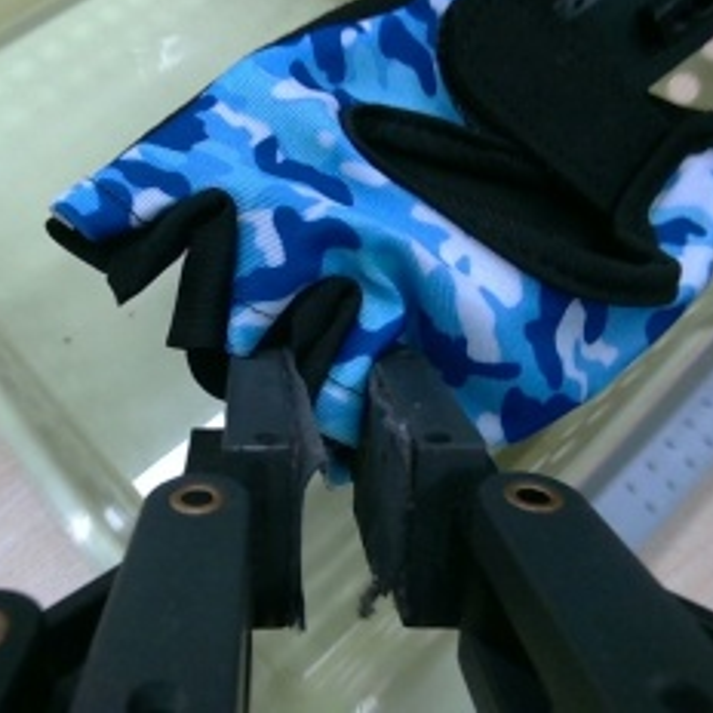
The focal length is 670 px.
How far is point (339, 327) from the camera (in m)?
0.096
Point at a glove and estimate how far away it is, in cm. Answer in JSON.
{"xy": [422, 185], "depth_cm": 9.6}
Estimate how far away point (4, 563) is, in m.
0.192
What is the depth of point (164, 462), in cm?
20.3
